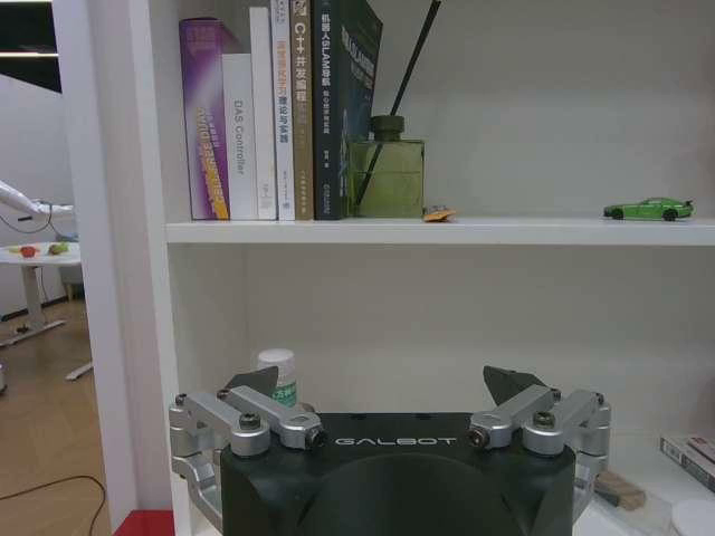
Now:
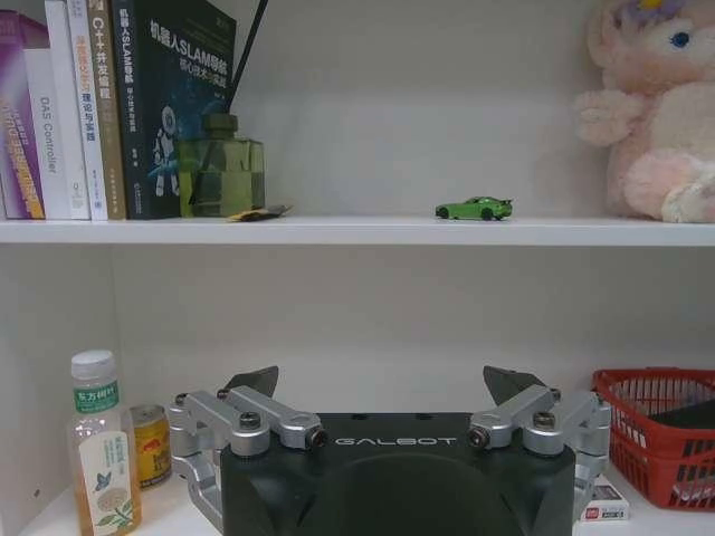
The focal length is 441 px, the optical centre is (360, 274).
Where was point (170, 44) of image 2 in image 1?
[348, 47]
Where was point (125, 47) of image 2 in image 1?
[325, 51]
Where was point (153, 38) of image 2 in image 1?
[342, 42]
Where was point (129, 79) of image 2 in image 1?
[326, 82]
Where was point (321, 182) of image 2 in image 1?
[458, 183]
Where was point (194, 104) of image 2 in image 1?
[356, 106]
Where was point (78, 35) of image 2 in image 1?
[279, 39]
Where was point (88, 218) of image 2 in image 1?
[276, 218]
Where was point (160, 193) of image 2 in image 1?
[341, 194]
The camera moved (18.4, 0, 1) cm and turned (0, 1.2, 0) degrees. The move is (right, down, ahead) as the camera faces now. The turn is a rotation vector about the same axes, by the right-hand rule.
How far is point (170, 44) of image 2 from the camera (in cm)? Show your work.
Match in image 1: (348, 47)
Lens distortion: small
With the camera's turn undone = (348, 47) rotated by (0, -1.2, 0) degrees = (339, 47)
Disparity in x = 339 - 170 = 169 px
Pixels from centre = 339 - 360 = -21 px
Depth = (focal length · move right - pixels from centre · move ahead) / disparity = (441 · 18.4 - (-21) · 1) / 169 = (8114.4 - (-21)) / 169 = 8135.4 / 169 = 48.1 cm
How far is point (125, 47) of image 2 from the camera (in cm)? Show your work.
Match in image 1: (325, 51)
Lens distortion: small
With the camera's turn undone = (325, 51) rotated by (0, -1.2, 0) degrees = (316, 51)
Disparity in x = 316 - 125 = 191 px
Pixels from centre = 316 - 360 = -44 px
Depth = (focal length · move right - pixels from centre · move ahead) / disparity = (441 · 18.4 - (-44) · 1) / 191 = (8114.4 - (-44)) / 191 = 8158.4 / 191 = 42.7 cm
